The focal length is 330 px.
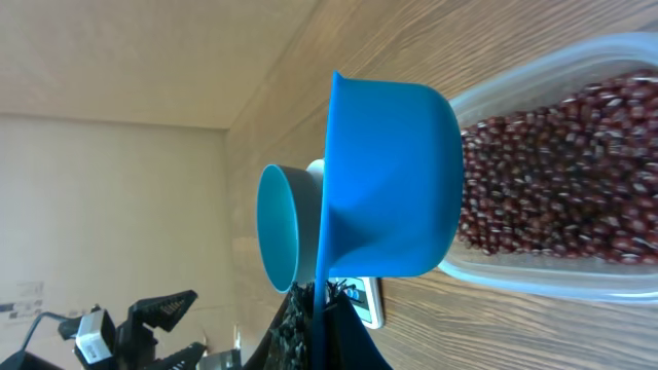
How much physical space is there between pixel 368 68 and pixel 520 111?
0.806 feet

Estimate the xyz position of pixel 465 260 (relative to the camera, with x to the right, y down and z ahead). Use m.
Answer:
(0.094, 0.053, 0.226)

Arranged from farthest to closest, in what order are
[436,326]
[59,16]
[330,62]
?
[59,16] → [330,62] → [436,326]

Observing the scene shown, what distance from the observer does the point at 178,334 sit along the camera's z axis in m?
1.056

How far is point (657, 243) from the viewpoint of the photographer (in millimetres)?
147

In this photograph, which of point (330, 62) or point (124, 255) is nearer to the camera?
point (330, 62)

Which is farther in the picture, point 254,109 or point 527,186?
point 254,109

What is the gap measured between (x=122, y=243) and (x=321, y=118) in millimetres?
816

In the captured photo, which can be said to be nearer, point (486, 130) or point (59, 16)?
point (486, 130)

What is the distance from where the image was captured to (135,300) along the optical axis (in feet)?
3.293

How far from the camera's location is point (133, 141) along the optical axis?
1024mm

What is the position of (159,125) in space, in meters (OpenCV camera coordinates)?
(-0.534, -0.183, 1.067)

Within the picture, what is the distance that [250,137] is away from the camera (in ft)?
2.963

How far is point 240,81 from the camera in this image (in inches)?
32.31

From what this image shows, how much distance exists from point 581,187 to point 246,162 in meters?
0.845

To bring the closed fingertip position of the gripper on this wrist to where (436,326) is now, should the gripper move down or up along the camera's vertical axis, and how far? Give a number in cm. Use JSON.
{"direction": "down", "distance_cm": 10.6}

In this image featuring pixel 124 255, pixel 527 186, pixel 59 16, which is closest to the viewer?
pixel 527 186

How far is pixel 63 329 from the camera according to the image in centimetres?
36.6

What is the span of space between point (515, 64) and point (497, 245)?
0.456ft

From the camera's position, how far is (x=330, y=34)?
0.504 metres

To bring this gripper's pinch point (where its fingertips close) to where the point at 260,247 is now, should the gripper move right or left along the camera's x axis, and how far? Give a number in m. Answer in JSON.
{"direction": "left", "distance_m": 0.098}

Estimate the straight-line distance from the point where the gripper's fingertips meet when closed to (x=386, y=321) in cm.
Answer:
33.5

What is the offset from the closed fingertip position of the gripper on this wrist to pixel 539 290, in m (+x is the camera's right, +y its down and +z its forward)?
(0.110, 0.021, 0.076)

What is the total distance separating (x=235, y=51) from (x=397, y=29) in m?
0.421

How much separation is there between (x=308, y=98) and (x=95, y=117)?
77.4 centimetres

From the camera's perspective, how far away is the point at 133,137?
1024 millimetres

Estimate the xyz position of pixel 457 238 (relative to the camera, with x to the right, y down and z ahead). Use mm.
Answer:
(98, 42, 249)
